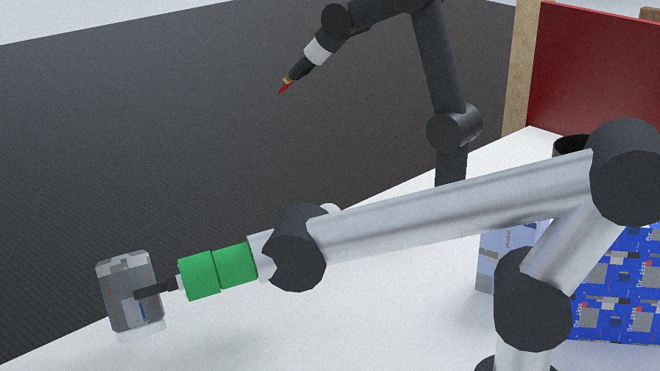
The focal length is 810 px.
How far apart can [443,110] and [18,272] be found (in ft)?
6.180

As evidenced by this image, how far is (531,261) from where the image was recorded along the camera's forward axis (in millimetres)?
987

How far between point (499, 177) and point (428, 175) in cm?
75.0

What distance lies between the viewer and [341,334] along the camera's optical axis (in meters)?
1.222

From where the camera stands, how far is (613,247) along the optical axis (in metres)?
1.142

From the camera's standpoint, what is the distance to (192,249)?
9.607 ft

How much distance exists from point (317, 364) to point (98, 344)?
32.5cm

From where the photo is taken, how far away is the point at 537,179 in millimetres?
953

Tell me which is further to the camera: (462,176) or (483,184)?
(462,176)

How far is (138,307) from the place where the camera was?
1.101 m

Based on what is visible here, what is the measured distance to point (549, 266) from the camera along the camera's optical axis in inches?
38.00

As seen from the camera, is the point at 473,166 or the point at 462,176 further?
the point at 473,166

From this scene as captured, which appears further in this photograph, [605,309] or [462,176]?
[462,176]

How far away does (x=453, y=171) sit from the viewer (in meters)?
1.484

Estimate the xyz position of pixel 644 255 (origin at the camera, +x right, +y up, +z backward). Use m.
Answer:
(0.443, -0.098, -1.141)

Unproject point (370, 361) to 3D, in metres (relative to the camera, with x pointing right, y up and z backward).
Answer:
(0.059, -0.253, -1.166)

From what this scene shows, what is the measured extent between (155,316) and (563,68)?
1.197 m
